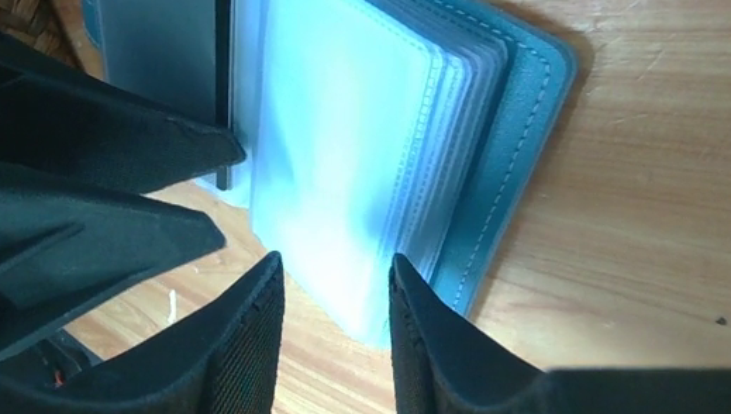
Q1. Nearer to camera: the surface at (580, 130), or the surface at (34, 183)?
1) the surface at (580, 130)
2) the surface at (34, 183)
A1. 1) the surface at (580, 130)

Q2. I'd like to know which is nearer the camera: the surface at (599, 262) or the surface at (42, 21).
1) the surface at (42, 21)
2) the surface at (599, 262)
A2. 2) the surface at (599, 262)

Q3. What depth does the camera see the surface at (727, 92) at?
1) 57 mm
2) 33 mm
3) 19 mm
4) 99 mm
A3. 4) 99 mm

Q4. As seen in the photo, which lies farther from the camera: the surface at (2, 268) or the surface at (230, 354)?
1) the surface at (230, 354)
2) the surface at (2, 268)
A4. 2) the surface at (2, 268)

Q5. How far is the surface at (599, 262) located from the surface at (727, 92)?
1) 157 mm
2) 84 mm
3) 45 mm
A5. 3) 45 mm

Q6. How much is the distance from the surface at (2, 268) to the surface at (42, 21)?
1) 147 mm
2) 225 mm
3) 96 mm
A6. 1) 147 mm

